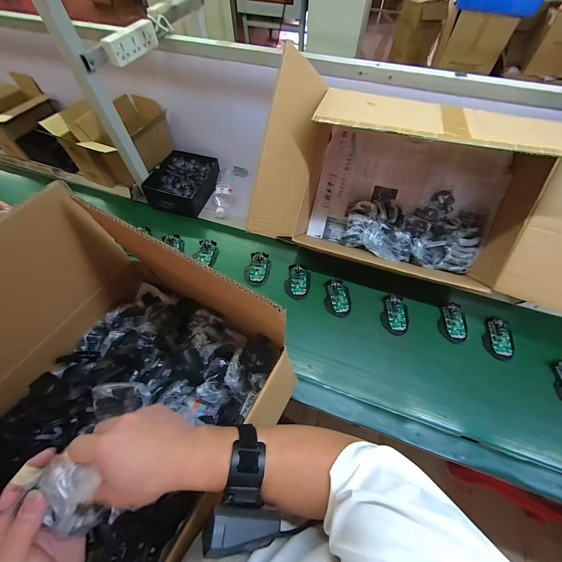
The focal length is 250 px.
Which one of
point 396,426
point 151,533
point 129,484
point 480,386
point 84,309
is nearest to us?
point 129,484

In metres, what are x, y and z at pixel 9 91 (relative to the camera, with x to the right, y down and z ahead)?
(-1.020, -0.714, 0.949)

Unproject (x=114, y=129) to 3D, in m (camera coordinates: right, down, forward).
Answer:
(-0.459, -0.417, 0.695)

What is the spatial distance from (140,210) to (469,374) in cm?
113.5

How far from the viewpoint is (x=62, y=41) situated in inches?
20.70

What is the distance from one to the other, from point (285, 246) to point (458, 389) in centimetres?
61.1

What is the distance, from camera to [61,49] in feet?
1.771

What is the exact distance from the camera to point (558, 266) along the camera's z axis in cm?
51.8

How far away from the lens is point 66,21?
51.5 centimetres

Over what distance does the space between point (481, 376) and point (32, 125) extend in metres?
1.710

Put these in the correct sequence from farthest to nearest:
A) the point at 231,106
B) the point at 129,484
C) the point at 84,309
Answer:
1. the point at 231,106
2. the point at 84,309
3. the point at 129,484

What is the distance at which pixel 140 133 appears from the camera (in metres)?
0.790

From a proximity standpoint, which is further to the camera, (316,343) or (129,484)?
(316,343)

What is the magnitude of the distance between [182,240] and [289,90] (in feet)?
1.805

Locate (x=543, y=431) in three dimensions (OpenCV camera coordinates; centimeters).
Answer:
(60.2, 34.4, 57.9)

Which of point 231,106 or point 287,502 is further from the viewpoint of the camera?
point 231,106

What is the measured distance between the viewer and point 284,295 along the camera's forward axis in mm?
735

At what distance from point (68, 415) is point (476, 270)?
0.954m

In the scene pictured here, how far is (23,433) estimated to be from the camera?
45.2 centimetres

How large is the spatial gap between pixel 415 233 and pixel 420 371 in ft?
1.306

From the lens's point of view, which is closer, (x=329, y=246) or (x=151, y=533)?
(x=151, y=533)

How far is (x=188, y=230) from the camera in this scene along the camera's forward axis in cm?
93.4

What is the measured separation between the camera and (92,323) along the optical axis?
1.623 ft
